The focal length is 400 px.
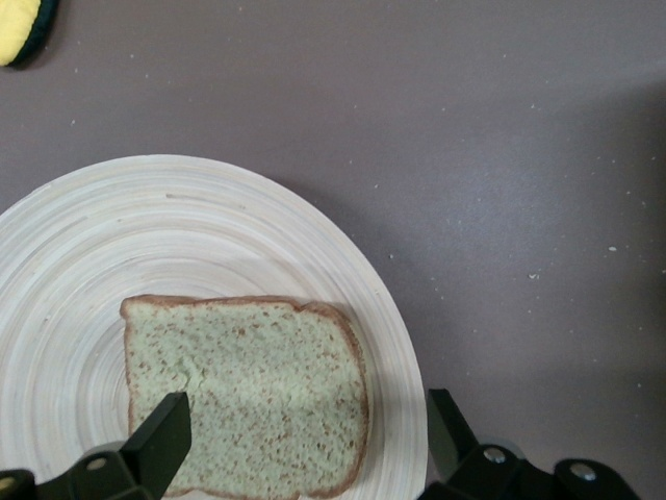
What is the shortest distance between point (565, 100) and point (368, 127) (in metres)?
0.120

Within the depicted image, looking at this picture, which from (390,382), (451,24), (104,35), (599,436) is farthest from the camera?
(104,35)

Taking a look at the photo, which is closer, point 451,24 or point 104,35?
point 451,24

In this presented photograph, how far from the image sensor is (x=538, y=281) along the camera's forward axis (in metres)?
0.239

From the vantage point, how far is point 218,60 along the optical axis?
0.889ft

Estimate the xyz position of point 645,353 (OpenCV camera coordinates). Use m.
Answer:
(0.179, 0.059, 0.230)

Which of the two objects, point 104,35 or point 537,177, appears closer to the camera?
point 537,177

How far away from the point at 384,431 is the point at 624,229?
18.2 centimetres

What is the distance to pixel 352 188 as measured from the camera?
256mm

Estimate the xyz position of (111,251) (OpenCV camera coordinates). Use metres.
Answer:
(-0.137, 0.000, 0.246)

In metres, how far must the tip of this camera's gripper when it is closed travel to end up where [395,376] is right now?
0.061

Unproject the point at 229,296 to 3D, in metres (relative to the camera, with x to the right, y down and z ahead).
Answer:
(-0.064, 0.027, 0.243)

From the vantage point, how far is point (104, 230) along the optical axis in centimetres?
24.2

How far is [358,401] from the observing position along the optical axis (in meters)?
0.202

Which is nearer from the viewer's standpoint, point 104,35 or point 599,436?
point 599,436

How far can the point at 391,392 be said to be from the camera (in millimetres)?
209

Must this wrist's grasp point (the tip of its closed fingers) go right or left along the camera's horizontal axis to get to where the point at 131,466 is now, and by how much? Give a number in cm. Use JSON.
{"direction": "left", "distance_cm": 4.6}

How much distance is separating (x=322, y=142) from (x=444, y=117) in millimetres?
79

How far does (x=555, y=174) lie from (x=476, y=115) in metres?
0.060

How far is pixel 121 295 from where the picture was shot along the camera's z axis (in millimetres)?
251

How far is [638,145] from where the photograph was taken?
0.776 feet

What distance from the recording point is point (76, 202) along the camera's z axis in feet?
0.774

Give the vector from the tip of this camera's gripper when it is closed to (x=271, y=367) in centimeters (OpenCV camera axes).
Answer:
(-2.3, 0.2, 5.0)

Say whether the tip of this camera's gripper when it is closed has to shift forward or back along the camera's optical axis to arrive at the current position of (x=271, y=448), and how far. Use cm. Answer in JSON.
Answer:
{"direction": "forward", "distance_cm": 4.8}

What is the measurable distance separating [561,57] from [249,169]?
0.207m

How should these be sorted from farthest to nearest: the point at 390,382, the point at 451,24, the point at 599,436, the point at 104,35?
the point at 104,35, the point at 451,24, the point at 599,436, the point at 390,382

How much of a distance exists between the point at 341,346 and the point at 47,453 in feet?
0.672
